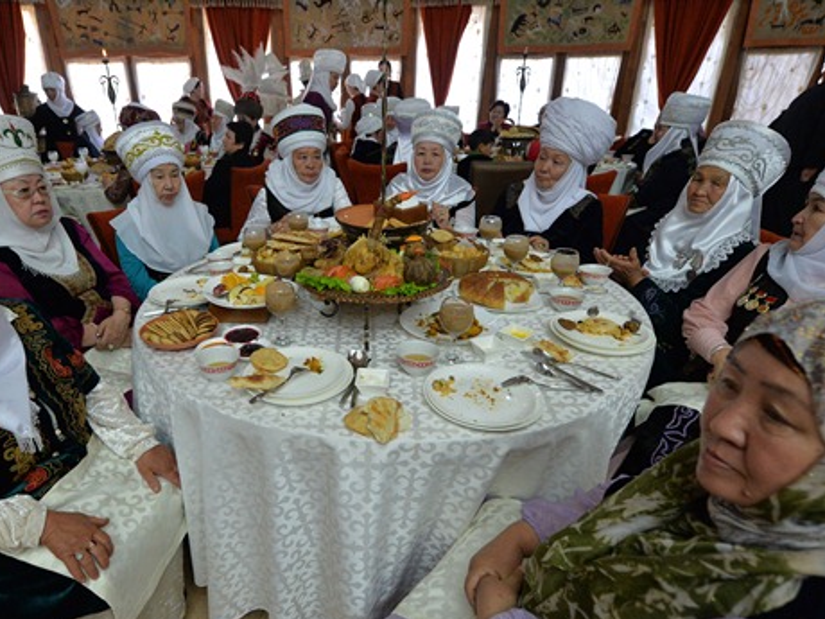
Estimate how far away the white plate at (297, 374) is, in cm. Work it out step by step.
Edges: (253, 393), (342, 393)
Real size across the line of sight ~ 28.5 cm
Size in pixels = 342 - 253 = 89 px
Focal length ~ 510 px
Depth = focal length * real size / size in pixels = 510 * 28.5 / 89 = 163.3 cm
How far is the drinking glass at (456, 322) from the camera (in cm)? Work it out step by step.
Edges: (455, 297), (455, 342)
Real size across the line of sight ~ 16.7 cm
Size in pixels = 342 - 297 = 45 px
Depth = focal length * real size / size in pixels = 510 * 16.7 / 45 = 189.3 cm
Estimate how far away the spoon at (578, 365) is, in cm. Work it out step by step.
Edges: (531, 349), (618, 380)
Real size across the line of sight ~ 32.8 cm
Size in pixels = sqrt((618 - 531)**2 + (380 - 349)**2) = 92 px
Depth = focal length * real size / size in pixels = 510 * 32.8 / 92 = 181.8 cm
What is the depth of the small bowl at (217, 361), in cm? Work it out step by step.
Edges: (195, 358), (239, 358)
Real size across the line of sight ~ 14.5 cm
Size in pixels = 239 - 195 = 44 px
Depth = focal length * real size / size in pixels = 510 * 14.5 / 44 = 168.1 cm
